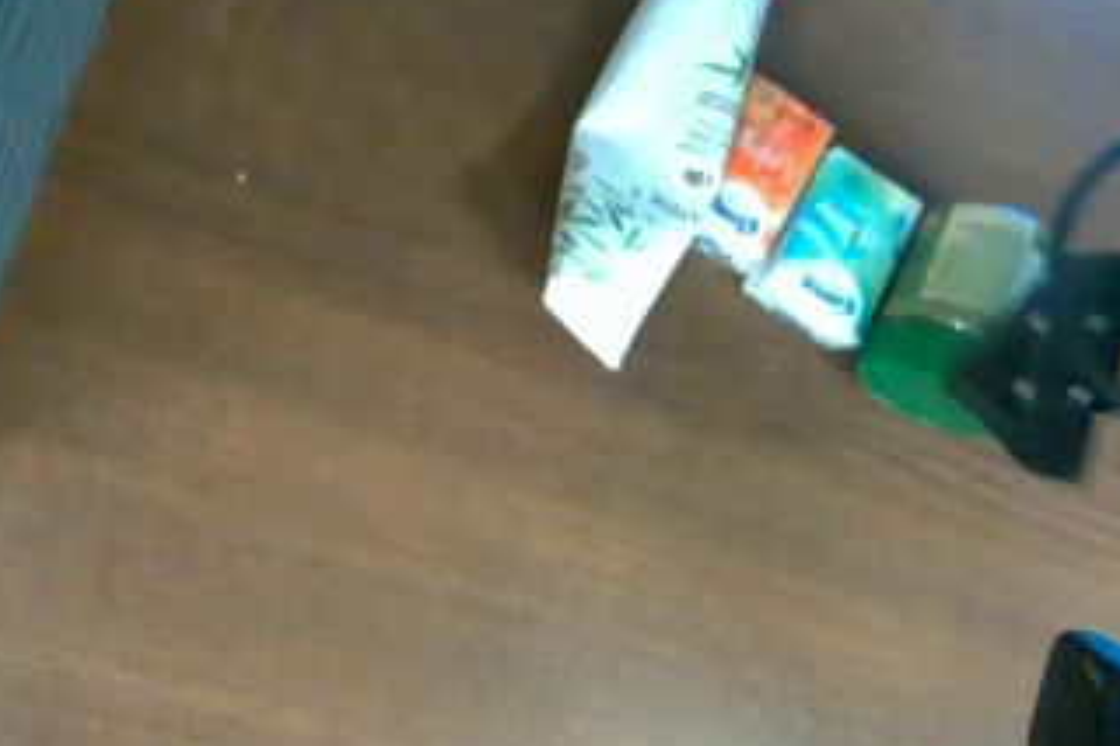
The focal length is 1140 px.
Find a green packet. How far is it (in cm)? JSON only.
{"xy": [824, 278], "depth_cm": 48.8}
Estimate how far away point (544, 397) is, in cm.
48.6
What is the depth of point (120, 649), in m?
0.44
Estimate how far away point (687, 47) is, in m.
0.48
